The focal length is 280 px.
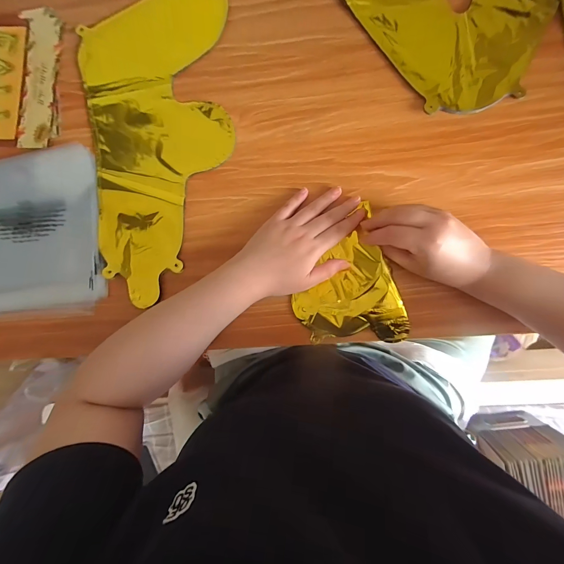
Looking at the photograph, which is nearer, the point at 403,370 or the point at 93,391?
the point at 93,391

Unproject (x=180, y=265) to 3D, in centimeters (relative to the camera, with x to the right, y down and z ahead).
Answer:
(-13.4, -2.5, 37.0)

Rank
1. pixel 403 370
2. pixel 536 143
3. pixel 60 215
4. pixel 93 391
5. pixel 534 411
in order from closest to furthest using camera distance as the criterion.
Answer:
pixel 93 391 < pixel 536 143 < pixel 60 215 < pixel 403 370 < pixel 534 411

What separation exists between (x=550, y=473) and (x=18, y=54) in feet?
3.496

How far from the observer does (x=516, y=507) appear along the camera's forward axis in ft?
0.654

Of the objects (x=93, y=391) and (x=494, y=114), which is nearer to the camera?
(x=93, y=391)

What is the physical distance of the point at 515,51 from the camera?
326 millimetres

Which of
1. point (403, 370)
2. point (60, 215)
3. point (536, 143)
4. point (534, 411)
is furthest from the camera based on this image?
point (534, 411)

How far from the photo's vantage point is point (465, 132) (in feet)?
1.103

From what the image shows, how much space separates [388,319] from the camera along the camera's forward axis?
0.340 metres

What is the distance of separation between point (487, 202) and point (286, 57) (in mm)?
322

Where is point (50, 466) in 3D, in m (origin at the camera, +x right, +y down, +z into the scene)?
(-0.205, 0.161, 0.262)

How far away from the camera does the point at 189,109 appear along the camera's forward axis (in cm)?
36.2

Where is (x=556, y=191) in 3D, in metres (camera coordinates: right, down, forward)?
(0.334, -0.113, 0.336)

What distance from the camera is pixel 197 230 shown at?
370 mm

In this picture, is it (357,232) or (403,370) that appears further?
(403,370)

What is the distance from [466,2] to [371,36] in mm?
121

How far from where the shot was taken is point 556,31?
325 millimetres

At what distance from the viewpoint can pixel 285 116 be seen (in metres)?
0.360

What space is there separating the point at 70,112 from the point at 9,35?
6.08 inches

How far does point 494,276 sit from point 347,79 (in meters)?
0.302

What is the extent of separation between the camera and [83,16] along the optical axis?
0.377 metres

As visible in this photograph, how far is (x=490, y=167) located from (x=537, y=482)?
54.5 centimetres
